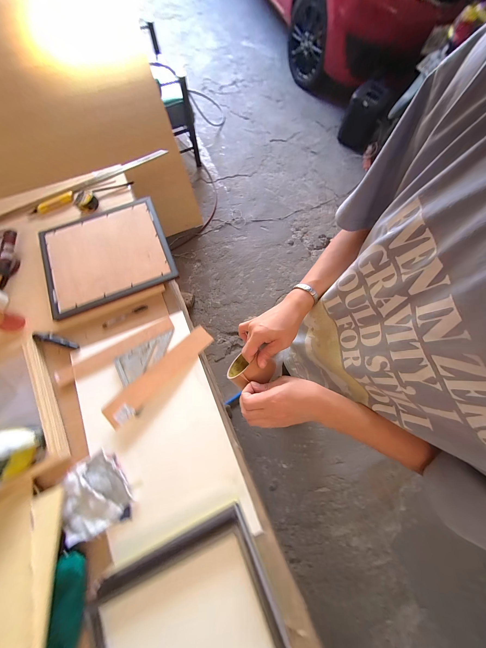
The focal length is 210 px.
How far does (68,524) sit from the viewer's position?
495 mm

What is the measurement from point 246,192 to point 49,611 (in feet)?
7.283

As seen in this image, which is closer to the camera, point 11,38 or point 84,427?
point 84,427

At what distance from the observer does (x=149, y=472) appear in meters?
0.542

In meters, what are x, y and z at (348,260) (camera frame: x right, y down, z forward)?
(0.188, -0.113, 0.371)

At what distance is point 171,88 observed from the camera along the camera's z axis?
4.544ft

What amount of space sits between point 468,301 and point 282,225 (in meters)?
1.722

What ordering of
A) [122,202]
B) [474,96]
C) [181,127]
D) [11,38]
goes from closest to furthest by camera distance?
[474,96], [122,202], [11,38], [181,127]

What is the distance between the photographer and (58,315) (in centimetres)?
63.4

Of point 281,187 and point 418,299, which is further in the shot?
point 281,187

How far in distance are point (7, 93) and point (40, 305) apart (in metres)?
1.402

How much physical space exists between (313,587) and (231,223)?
2310 mm

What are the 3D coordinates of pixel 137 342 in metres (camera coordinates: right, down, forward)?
(-0.313, 0.056, 0.621)

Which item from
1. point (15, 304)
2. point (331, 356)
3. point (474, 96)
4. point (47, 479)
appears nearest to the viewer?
point (474, 96)

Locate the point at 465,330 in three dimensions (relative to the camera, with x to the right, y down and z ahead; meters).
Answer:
(0.189, 0.005, 0.177)

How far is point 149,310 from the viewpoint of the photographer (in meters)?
0.657

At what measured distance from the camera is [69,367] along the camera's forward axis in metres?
0.601

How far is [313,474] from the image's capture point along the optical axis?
121.3 centimetres

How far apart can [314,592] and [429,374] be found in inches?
61.86

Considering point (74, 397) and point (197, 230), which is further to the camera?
point (197, 230)

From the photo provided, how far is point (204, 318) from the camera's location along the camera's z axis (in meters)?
1.464

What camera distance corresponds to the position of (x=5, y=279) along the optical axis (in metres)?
0.674

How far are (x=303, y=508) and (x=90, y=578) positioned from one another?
1.076m
